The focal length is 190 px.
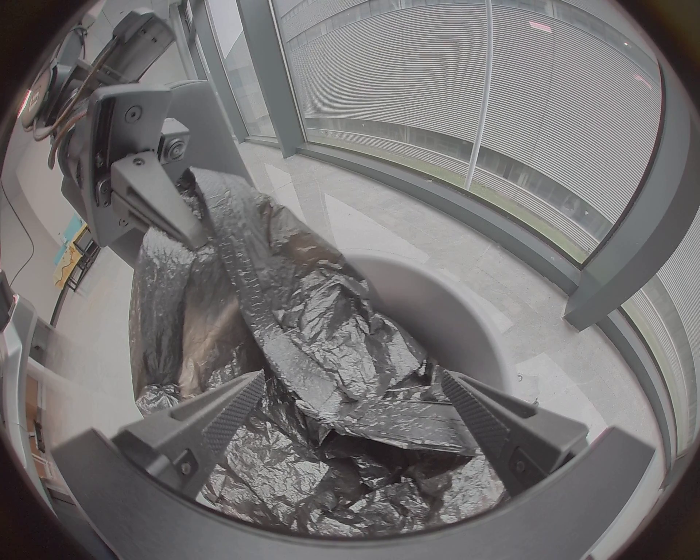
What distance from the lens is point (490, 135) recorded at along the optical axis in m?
0.33

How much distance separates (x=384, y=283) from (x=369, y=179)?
0.65 meters

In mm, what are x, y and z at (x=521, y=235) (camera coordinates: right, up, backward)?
(465, 122, -394)

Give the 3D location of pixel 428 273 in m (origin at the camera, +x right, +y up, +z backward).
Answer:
(0.066, 0.005, -0.150)

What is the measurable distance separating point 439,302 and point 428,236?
1.300 feet

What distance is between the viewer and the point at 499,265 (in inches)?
15.97

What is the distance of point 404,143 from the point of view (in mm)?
553

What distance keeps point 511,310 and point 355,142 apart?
842 millimetres

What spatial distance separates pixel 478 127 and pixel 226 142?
566 mm

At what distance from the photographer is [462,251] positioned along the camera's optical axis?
1.469ft

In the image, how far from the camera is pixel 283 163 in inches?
36.76

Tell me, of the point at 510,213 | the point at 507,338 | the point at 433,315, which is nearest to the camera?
the point at 433,315

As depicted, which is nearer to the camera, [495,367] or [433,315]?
[495,367]

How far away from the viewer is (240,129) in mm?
1531

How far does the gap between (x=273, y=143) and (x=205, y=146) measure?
4.402 ft

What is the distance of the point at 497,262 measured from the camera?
41.2 centimetres

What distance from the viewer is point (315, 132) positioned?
0.86 meters

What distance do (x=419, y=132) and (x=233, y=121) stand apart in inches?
84.28

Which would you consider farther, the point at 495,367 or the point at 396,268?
the point at 396,268

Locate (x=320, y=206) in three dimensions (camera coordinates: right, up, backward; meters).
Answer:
(-0.101, 0.256, -0.626)

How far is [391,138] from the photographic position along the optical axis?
22.73 inches

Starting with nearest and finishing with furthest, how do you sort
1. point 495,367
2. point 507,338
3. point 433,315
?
point 495,367 → point 433,315 → point 507,338

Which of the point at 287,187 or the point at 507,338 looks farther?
the point at 287,187
